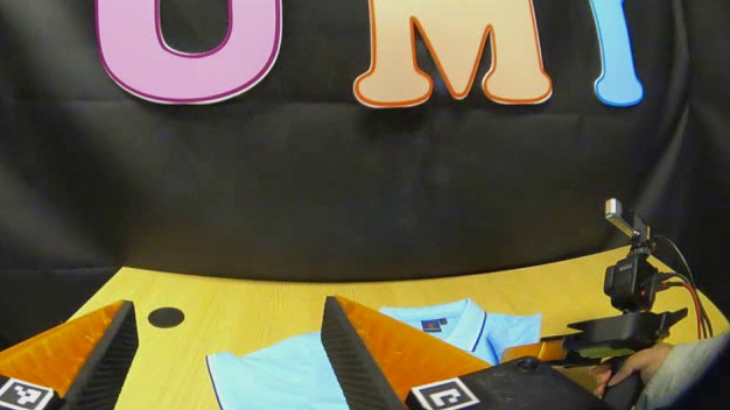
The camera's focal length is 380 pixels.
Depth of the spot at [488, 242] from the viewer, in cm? roughly 62.3 cm
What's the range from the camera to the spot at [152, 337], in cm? roughly 40.6 cm
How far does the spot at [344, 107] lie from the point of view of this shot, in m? roughly 0.481 m
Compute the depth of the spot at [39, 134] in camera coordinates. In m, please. roughly 0.377 m
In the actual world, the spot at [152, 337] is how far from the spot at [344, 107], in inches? roughly 17.0 in
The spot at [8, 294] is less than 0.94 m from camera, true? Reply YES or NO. YES
